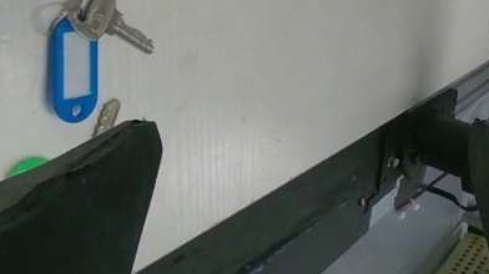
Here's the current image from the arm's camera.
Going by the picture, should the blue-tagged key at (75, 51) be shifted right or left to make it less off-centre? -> Right.
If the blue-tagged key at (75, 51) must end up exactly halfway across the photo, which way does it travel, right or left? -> Right.
